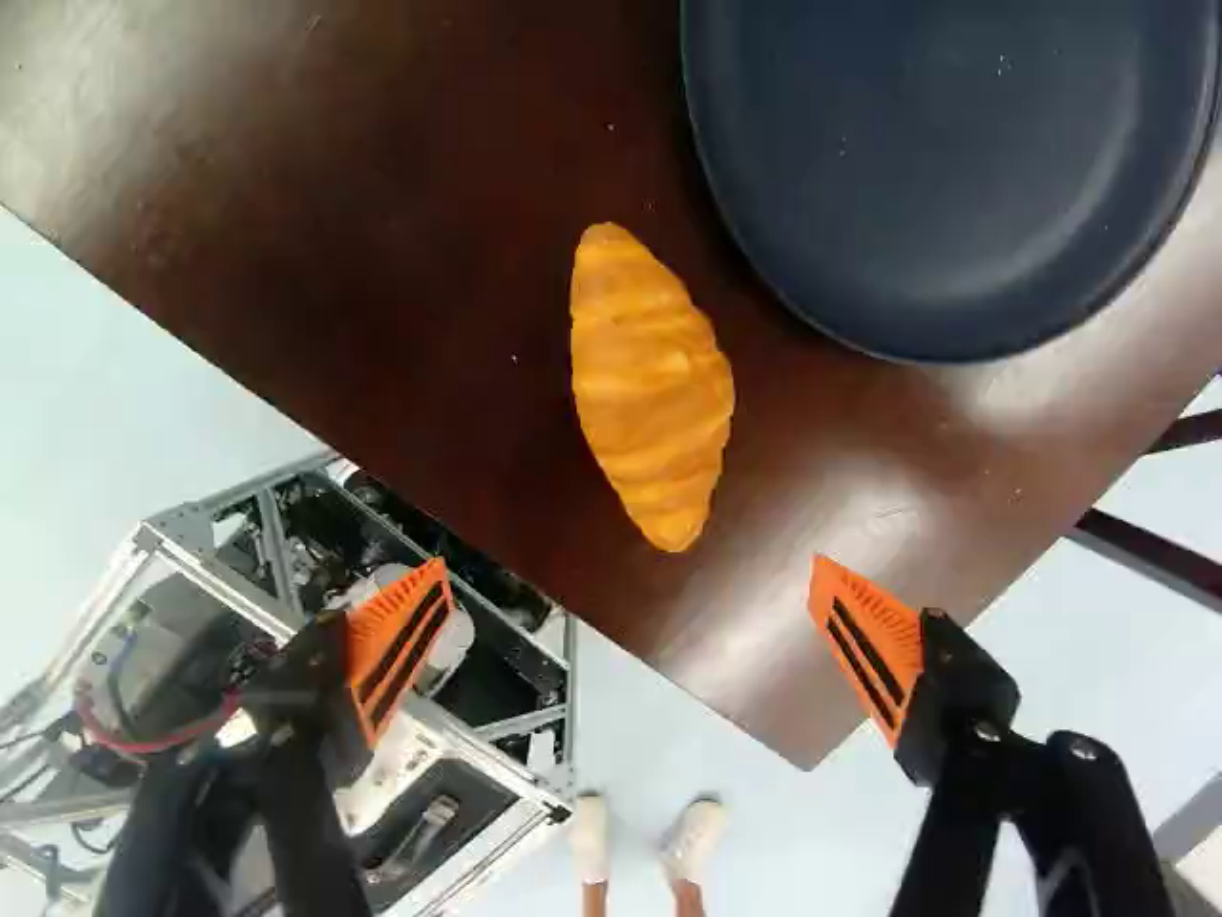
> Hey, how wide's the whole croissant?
0.07 m
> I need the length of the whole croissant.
0.13 m
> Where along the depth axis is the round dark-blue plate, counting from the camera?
0.21 m
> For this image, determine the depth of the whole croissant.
0.18 m
